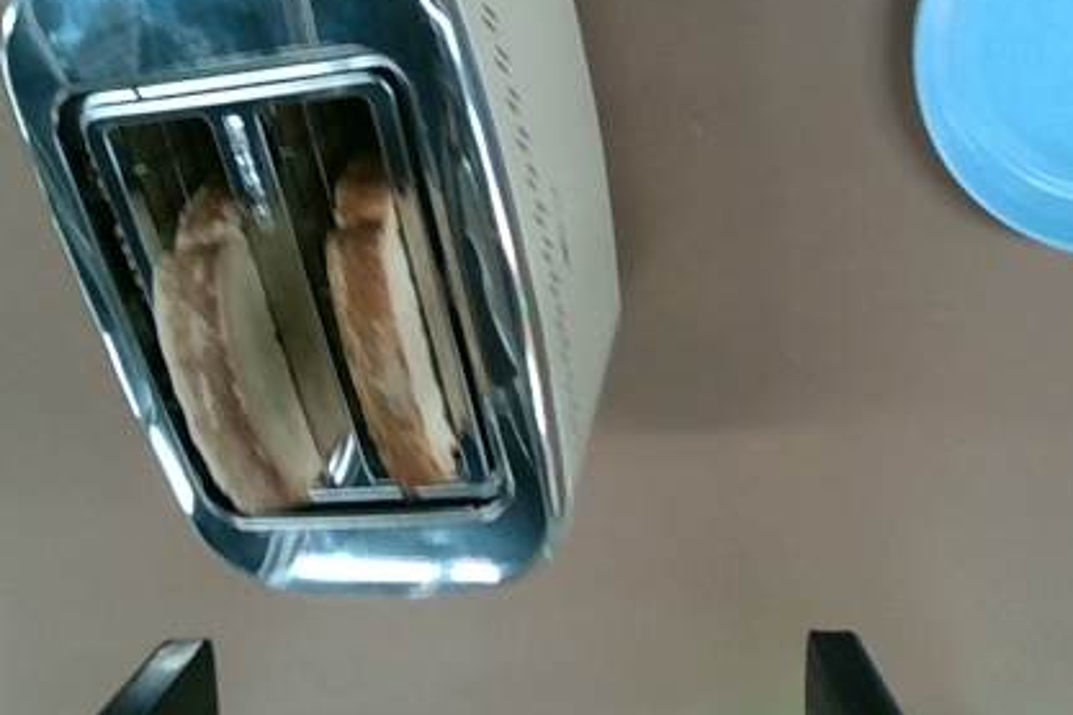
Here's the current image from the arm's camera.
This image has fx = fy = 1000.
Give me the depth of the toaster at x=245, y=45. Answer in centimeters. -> ~28.6 cm.
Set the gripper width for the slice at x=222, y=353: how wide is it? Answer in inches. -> ~1.3 in.
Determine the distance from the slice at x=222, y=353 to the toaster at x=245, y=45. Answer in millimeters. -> ~90 mm.
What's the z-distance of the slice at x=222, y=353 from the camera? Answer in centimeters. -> ~29.0 cm.
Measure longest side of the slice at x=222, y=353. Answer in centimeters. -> ~9.9 cm.
